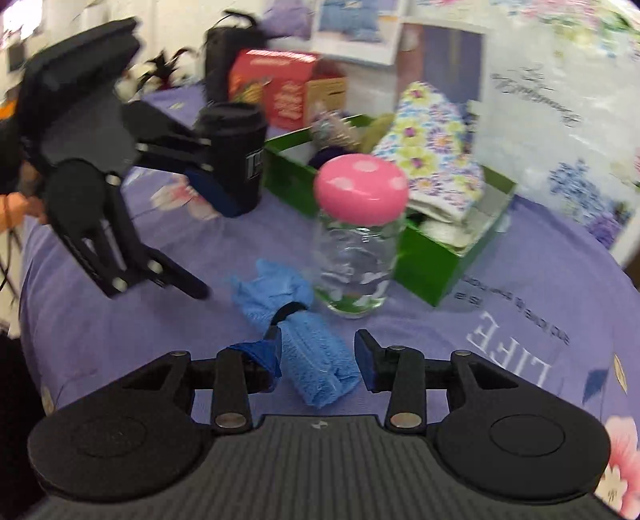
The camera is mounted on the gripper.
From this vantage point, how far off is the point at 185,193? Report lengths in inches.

14.3 in

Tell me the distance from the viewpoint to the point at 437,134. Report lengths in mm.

295 mm

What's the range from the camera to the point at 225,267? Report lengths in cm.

27.8 cm

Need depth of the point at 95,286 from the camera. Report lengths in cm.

23.5 cm

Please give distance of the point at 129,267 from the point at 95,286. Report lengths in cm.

14.1 cm

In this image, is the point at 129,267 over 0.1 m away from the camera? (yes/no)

yes

